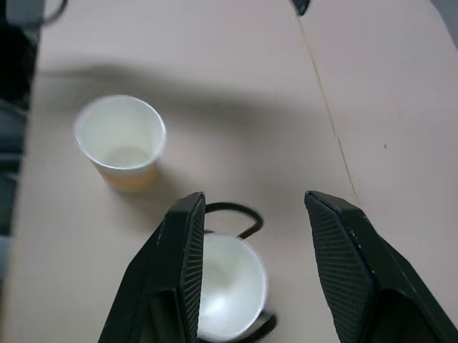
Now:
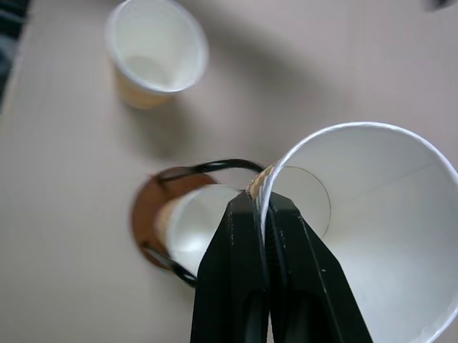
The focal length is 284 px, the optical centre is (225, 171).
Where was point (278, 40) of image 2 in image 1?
[241, 88]
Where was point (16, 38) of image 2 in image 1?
[16, 171]
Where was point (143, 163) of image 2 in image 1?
hidden
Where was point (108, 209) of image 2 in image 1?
hidden
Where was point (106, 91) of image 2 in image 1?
[99, 187]
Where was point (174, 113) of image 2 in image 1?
[165, 185]
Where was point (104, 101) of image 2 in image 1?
[99, 196]
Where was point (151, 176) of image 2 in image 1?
hidden
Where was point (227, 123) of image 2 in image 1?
[218, 176]
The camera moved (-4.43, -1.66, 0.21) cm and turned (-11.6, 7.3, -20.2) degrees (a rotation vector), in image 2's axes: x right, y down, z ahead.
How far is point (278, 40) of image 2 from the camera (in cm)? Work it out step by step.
Same point in image 1: (241, 88)
Lens distortion: small
Corrected for the turn = (241, 88) rotated by (11.6, -7.3, 20.2) degrees = (246, 28)
Disparity in x = 246 - 278 = -32 px
Pixels from centre = 246 - 225 = 21 px
Depth = (focal length * move right - pixels from centre * move ahead) / disparity = (284 * (-4.43) - 21 * 0.21) / (-32) = (-1258.12 - 4.41) / (-32) = -1262.53 / (-32) = 39.5 cm
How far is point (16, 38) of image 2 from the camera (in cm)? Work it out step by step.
Same point in image 1: (16, 171)
Lens distortion: small
Corrected for the turn = (16, 171) rotated by (11.6, -7.3, 20.2) degrees = (-32, 18)
Disparity in x = -32 - 16 = -48 px
Pixels from centre = -32 - 225 = -257 px
Depth = (focal length * move right - pixels from centre * move ahead) / disparity = (284 * (-4.43) - (-257) * 0.21) / (-48) = (-1258.12 - (-53.97)) / (-48) = -1204.15 / (-48) = 25.1 cm
